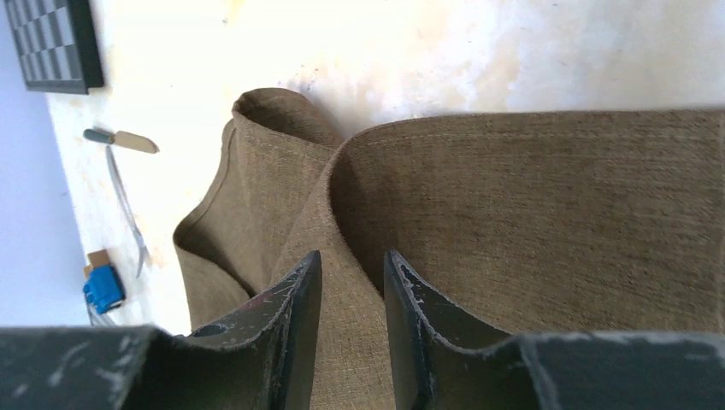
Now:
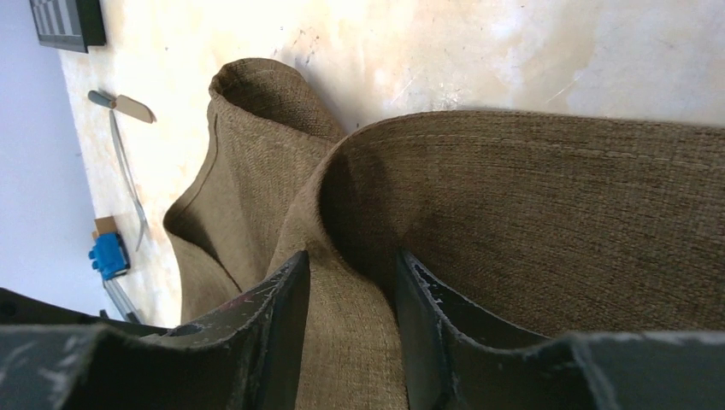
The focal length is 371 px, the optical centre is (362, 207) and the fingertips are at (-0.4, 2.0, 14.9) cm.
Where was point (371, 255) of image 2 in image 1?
[368, 242]
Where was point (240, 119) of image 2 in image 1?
[258, 132]
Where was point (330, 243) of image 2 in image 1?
[337, 236]
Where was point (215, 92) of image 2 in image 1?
[237, 112]
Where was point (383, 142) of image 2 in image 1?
[378, 143]
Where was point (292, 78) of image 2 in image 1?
[300, 101]
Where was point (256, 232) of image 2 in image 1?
[262, 235]
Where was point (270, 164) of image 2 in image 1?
[280, 170]
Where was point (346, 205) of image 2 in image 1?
[348, 199]
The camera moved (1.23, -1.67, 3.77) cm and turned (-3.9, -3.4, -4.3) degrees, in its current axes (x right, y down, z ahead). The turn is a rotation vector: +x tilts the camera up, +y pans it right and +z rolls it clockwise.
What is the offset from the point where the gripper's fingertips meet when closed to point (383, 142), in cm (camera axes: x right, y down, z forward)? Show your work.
In image 1: (378, 143)
Lens distortion: small
Without the rotation = (378, 143) rotated by (3.9, 3.4, 4.3) degrees = (406, 119)
Parallax in x = 406 - 383 = 23 px
Pixels from centre = 406 - 362 = 44 px
Depth = (focal length * move right - pixels from centre * move ahead) / parallax = (371 * 1.23 - 44 * 3.77) / 23 = (456.33 - 165.88) / 23 = 290.45 / 23 = 12.6 cm
Right of the camera = (x - centre x) * depth / focal length = (383 - 362) * 12.6 / 371 = 0.7 cm
Down from the camera = (y - centre y) * depth / focal length = (142 - 207) * 12.6 / 371 = -2.2 cm
From the fingertips = (right, down, depth) - fingertips = (0.7, -2.2, 12.6) - (-0.4, 2.0, 14.9) = (1.1, -4.2, -2.3) cm
Between the fingers? no
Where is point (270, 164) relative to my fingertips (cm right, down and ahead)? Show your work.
In image 1: (280, 170)
Lens distortion: small
Without the rotation = (280, 170) rotated by (3.9, 3.4, 4.3) degrees = (306, 140)
Parallax in x = 306 - 270 = 36 px
Pixels from centre = 306 - 362 = -56 px
Depth = (focal length * move right - pixels from centre * move ahead) / parallax = (371 * 1.23 - (-56) * 3.77) / 36 = (456.33 - (-211.12)) / 36 = 667.45 / 36 = 18.5 cm
Right of the camera = (x - centre x) * depth / focal length = (270 - 362) * 18.5 / 371 = -4.6 cm
Down from the camera = (y - centre y) * depth / focal length = (164 - 207) * 18.5 / 371 = -2.1 cm
From the fingertips = (right, down, depth) - fingertips = (-4.6, -2.1, 18.5) - (-0.4, 2.0, 14.9) = (-4.2, -4.1, 3.6) cm
Between the fingers? no
